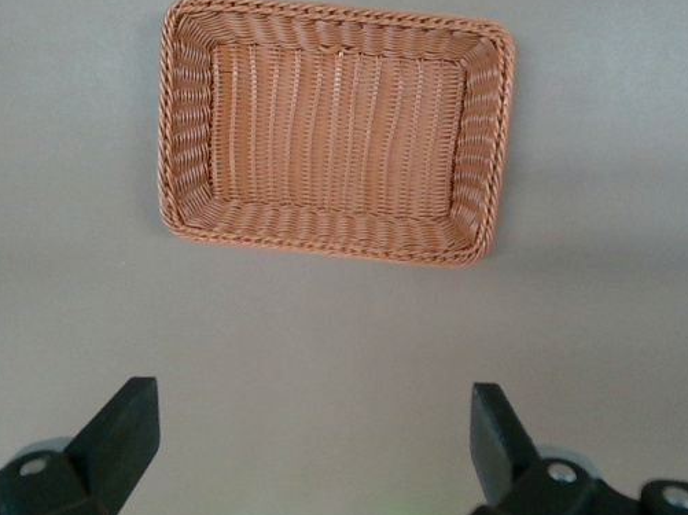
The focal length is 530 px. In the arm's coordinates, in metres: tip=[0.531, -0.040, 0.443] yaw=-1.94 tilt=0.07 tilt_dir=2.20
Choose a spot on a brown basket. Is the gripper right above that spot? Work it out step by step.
Brown basket: at (339, 129)
Where the gripper would land: (356, 206)
Offset right in the picture ≈ -0.016 m
Offset up in the picture ≈ 0.086 m
Picture right, in the arm's axes = (cos(yaw), sin(yaw)) = (cos(-1.94), sin(-1.94)) = (-0.361, -0.933)
Picture up, in the arm's axes = (-sin(yaw), cos(yaw)) = (0.933, -0.361)
Move = offset right * picture right + offset up * picture up = -0.016 * (-0.361, -0.933) + 0.086 * (0.933, -0.361) = (0.086, -0.016) m
Target = tip + move = (0.531, -0.040) + (0.086, -0.016) = (0.617, -0.056) m
Distance to move = sqrt(0.086^2 + (-0.016)^2) = 0.087 m
Lined up (within 0.02 m)? 0.087 >= 0.02, so no
